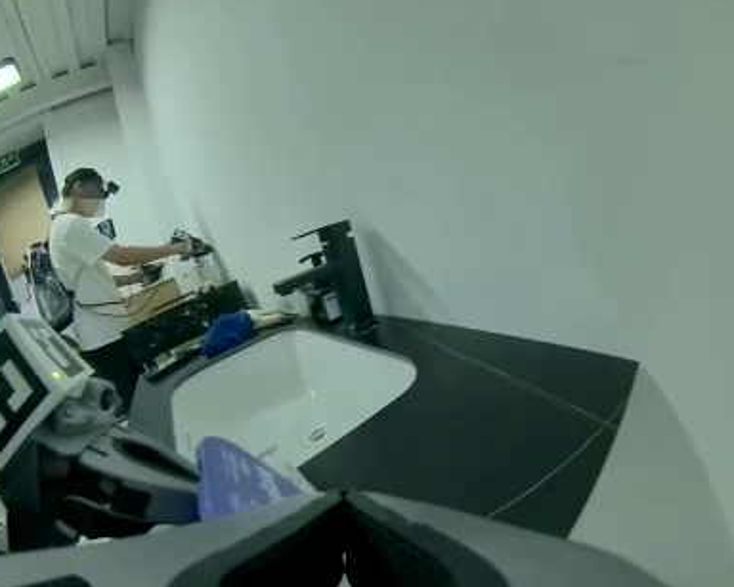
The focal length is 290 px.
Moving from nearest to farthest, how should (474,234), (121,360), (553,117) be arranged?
(553,117), (474,234), (121,360)

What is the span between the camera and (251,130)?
649mm

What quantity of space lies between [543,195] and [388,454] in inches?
11.02

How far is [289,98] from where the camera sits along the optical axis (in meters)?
0.500

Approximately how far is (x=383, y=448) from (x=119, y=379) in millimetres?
1505

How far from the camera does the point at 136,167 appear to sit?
1727 mm

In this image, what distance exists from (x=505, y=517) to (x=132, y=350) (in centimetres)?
121.8

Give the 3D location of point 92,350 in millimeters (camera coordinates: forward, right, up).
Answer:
(1003, -1286, -207)

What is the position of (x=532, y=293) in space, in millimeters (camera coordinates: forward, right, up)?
(306, 184, 5)

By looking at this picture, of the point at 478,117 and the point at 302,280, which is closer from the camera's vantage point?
the point at 478,117

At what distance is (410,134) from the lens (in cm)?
35.5

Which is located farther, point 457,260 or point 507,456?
point 457,260

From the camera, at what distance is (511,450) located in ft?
0.589

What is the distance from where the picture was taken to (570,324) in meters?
0.278

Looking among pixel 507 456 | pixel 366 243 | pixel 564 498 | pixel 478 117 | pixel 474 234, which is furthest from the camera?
pixel 366 243

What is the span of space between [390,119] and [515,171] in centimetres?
17.8

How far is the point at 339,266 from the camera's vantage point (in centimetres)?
46.5

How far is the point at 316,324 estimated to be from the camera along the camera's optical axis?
0.590m

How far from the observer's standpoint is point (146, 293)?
1498mm

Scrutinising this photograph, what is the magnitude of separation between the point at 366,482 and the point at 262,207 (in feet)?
2.411

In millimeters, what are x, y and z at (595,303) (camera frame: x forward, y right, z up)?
(253, 228, 0)

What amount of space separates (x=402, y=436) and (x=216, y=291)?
1081 mm

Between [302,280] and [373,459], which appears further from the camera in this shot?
[302,280]
